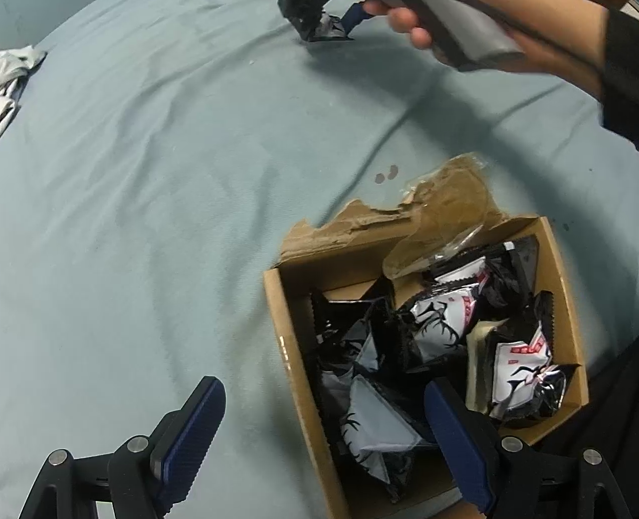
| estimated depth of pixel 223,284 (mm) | 205 |
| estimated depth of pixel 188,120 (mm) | 250 |
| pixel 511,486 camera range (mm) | 47 |
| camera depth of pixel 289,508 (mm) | 161 |
